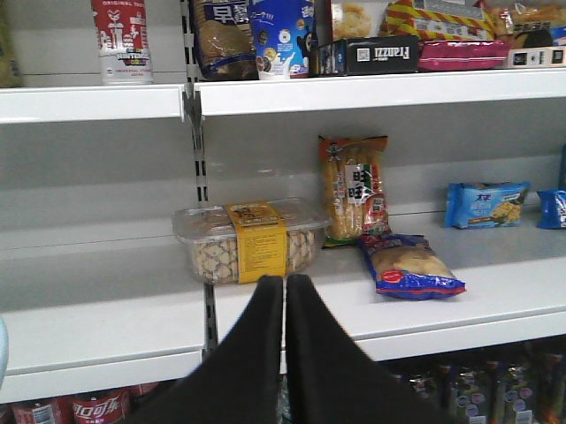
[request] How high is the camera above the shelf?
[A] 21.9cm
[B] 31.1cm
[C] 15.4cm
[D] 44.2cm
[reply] B
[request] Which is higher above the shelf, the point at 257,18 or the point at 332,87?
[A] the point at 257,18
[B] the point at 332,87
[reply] A
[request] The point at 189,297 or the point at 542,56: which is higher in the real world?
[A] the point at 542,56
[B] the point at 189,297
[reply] A
